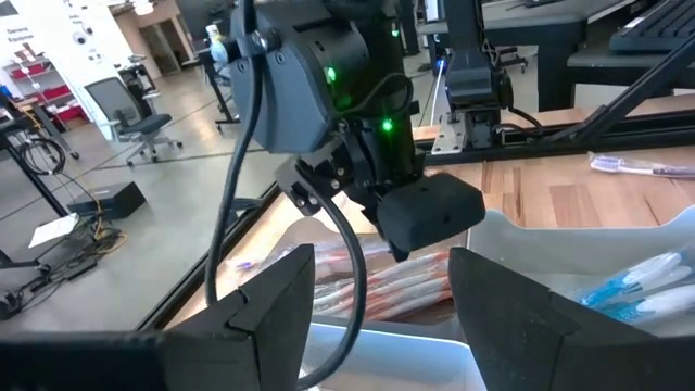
I want to know how far the spot at (188, 215) is from the camera. [feet] Leave out the unit.
8.8
I want to know how far the spot at (175, 63) is from the camera. [feet] Leave out the unit.
17.6
I want to know how far the spot at (200, 282) is from the camera. [feet] Leave out the unit.
1.6
I want to know how far the spot at (125, 288) is from the camera. [feet] Leave out the unit.
6.9
I want to know how far the spot at (276, 27) is from the camera. [feet] Leave out the unit.
0.5
